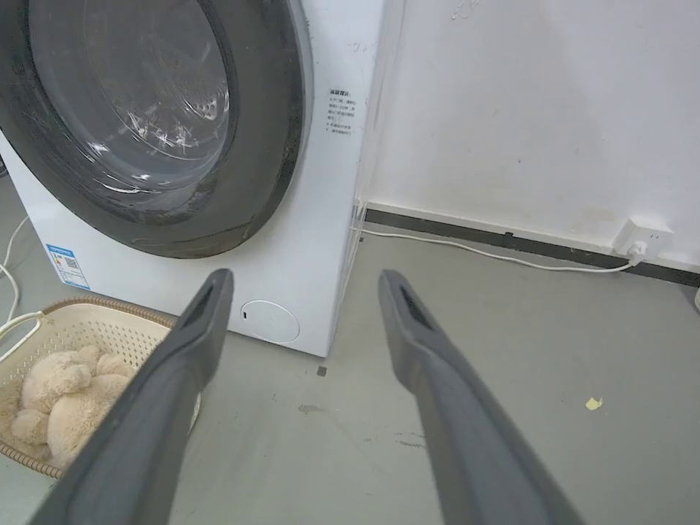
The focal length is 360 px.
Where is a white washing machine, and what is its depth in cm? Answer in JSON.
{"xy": [180, 110], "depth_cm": 49.4}
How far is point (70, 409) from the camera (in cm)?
48.1
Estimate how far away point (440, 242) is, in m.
1.00
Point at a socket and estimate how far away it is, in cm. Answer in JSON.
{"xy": [644, 230], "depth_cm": 81.5}
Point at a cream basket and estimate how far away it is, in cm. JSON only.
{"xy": [106, 323], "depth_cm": 60.6}
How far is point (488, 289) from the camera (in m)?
0.86
